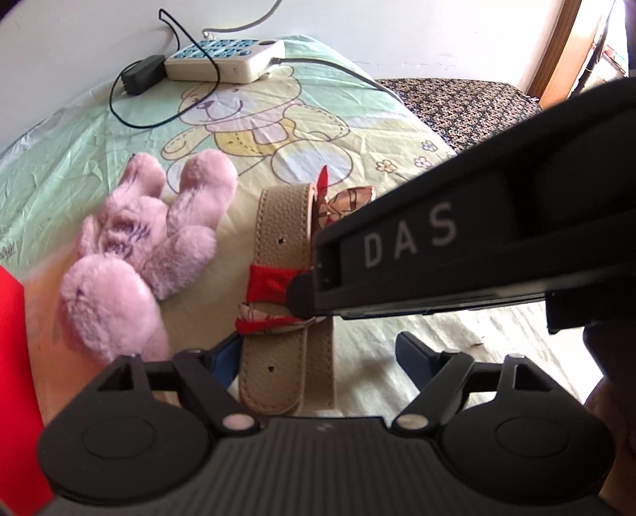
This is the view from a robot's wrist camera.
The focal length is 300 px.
- camera-to-white power strip at <226, 59> distance: 27.2 cm
- deeper of the black adapter at <143, 75> and the pink plush bunny at <146, 246>: the black adapter
- measured depth of the folded beige belt at <282, 222>: 13.9 cm
- the folded beige belt at <282, 222> → the pink plush bunny at <146, 246> length: 7.6 cm
